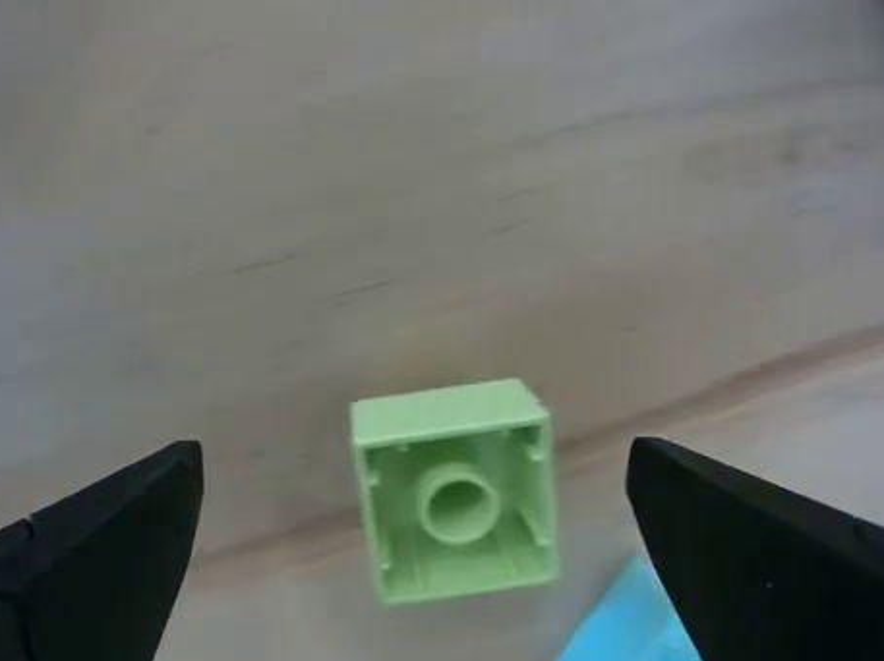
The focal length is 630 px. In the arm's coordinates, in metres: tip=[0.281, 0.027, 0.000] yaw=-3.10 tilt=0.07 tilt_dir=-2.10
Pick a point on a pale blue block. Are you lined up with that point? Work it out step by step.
Pale blue block: at (631, 654)
Where the gripper would land: (421, 462)
Offset right in the image ≈ 0.041 m
Offset up in the image ≈ -0.041 m
Image right, in the arm's axes = (cos(yaw), sin(yaw)) = (cos(-3.10), sin(-3.10)) = (-0.999, -0.042)
Image up, in the arm's axes = (-sin(yaw), cos(yaw)) = (0.042, -0.999)
Move = offset right * image right + offset up * image up = 0.041 * (-0.999, -0.042) + (-0.041) * (0.042, -0.999) = (-0.043, 0.039) m
New position = tip + move = (0.281, 0.027) + (-0.043, 0.039) = (0.238, 0.066) m
Distance to move = sqrt((-0.043)^2 + 0.039^2) = 0.058 m
Lined up (within 0.02 m)? 0.058 >= 0.02, so no
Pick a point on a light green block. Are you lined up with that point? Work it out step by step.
Light green block: at (449, 443)
Where the gripper would land: (421, 462)
Offset right in the image ≈ 0.003 m
Offset up in the image ≈ 0.006 m
Image right, in the arm's axes = (cos(yaw), sin(yaw)) = (cos(-3.10), sin(-3.10)) = (-0.999, -0.042)
Image up, in the arm's axes = (-sin(yaw), cos(yaw)) = (0.042, -0.999)
Move = offset right * image right + offset up * image up = 0.003 * (-0.999, -0.042) + 0.006 * (0.042, -0.999) = (-0.003, -0.006) m
New position = tip + move = (0.281, 0.027) + (-0.003, -0.006) = (0.278, 0.021) m
Distance to move = sqrt((-0.003)^2 + (-0.006)^2) = 0.007 m
Lined up (within 0.02 m)? 0.007 < 0.02, so yes
